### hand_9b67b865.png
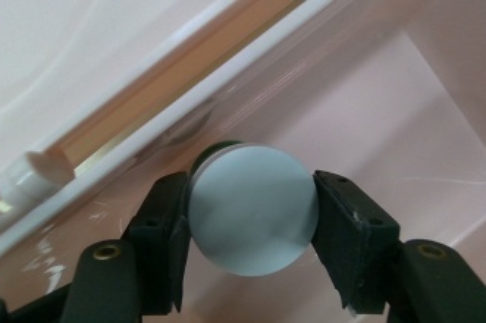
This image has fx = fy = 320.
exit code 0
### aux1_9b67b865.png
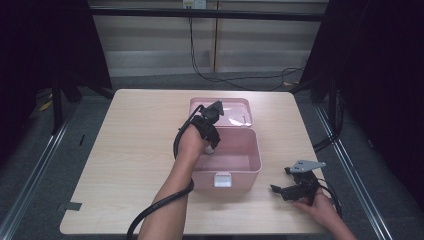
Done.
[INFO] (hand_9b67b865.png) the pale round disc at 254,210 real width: 4 centimeters.
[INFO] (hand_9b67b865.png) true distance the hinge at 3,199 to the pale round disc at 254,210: 6 centimeters.
